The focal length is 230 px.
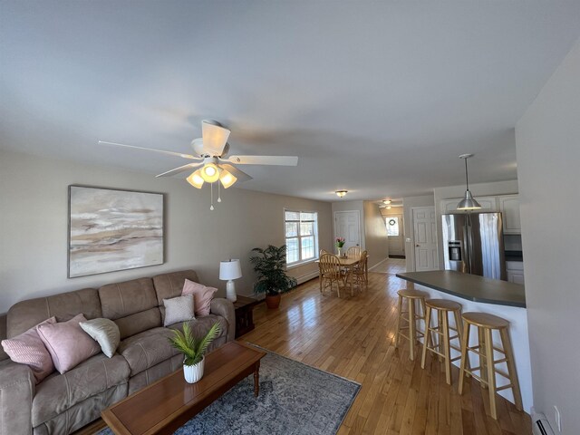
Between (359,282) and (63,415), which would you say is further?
(359,282)

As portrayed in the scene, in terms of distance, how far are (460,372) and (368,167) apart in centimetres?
232

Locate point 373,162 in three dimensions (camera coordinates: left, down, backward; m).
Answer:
(-1.04, -0.68, -2.80)

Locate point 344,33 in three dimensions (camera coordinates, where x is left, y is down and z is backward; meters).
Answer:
(-0.22, -0.74, -0.91)

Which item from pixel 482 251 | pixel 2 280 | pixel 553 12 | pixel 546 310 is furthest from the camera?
pixel 482 251

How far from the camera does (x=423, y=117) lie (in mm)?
1650

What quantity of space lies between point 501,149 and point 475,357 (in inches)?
84.8

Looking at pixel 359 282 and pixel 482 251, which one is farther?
pixel 359 282

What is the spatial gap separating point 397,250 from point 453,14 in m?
10.1

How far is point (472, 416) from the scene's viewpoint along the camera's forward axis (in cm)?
175

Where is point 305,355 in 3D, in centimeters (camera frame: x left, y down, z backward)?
(-19, 163, -266)

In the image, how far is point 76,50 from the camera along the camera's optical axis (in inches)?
37.7

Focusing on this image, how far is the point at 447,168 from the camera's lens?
3160 millimetres

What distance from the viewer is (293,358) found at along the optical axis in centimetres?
261

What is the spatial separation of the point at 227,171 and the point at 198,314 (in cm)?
205

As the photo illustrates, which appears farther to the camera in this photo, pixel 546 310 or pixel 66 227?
pixel 66 227

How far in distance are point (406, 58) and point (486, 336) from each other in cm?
213

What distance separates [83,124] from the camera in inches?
64.7

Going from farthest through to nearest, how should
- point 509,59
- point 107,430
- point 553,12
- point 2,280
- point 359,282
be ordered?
1. point 359,282
2. point 2,280
3. point 107,430
4. point 509,59
5. point 553,12

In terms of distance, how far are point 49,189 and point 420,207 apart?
7.31 metres

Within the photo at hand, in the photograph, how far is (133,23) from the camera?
2.76 ft

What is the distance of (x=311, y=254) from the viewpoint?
21.8 ft

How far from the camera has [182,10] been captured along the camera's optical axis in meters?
0.80
